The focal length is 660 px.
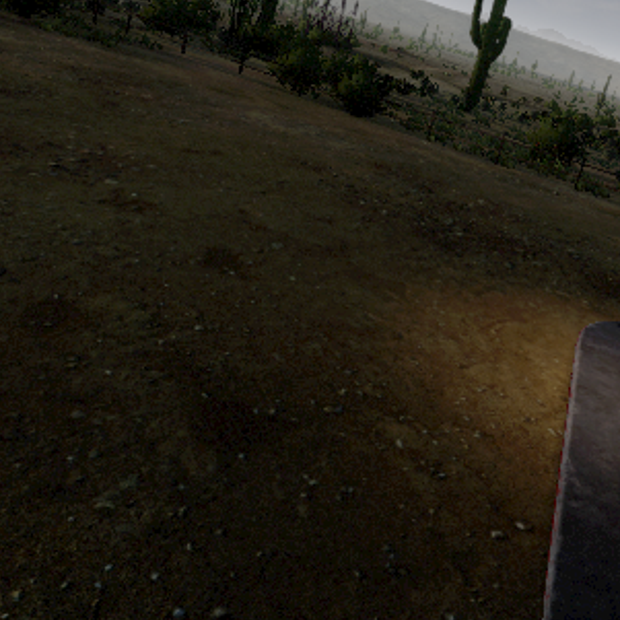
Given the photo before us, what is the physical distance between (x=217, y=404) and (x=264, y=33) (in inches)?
1202

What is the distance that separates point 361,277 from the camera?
7478 mm

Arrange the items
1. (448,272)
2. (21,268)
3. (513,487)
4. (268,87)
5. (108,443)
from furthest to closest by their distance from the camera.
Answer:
(268,87) > (448,272) > (21,268) > (513,487) > (108,443)

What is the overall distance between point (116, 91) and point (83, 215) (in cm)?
792

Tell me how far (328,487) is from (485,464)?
1251 mm

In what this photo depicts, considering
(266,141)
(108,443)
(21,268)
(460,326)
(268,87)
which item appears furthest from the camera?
(268,87)

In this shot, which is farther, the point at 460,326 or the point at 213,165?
the point at 213,165

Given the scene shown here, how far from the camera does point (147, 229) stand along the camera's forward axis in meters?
7.35

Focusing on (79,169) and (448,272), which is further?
(79,169)

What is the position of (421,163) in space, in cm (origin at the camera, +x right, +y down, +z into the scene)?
(260, -343, 1491)

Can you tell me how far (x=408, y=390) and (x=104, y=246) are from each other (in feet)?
10.8

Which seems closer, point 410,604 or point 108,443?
point 410,604

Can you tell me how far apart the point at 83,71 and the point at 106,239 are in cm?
1058

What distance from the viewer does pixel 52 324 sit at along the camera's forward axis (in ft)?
17.7

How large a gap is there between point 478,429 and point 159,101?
11488mm

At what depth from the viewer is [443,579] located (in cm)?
377

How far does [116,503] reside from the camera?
3864mm

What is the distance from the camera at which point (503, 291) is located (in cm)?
803

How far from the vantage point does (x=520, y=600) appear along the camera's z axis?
12.2ft

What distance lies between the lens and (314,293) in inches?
267

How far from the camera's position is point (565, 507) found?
4448mm

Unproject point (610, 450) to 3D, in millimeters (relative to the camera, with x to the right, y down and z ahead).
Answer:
(2416, 1116, 5188)

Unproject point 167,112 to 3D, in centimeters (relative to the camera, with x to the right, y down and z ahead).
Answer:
(-278, -400, 1341)
